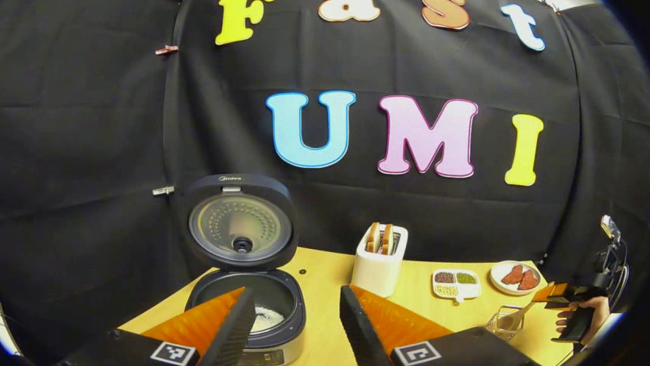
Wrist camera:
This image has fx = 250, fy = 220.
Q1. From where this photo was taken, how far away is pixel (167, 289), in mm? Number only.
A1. 932

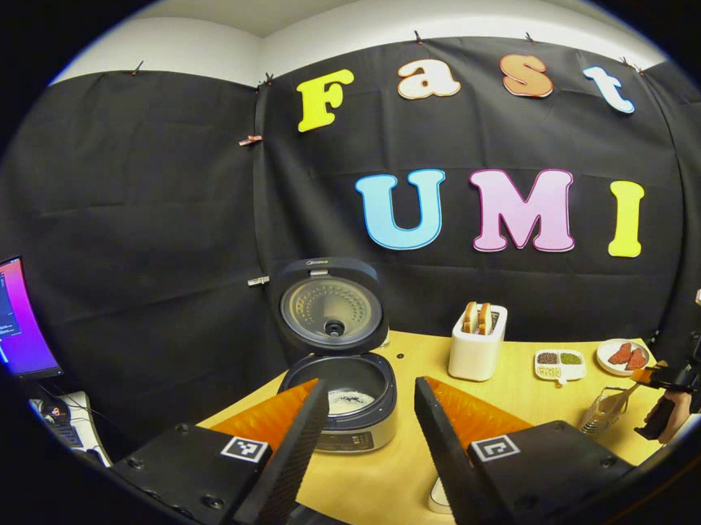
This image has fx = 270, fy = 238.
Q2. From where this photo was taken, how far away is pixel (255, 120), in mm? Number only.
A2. 1112

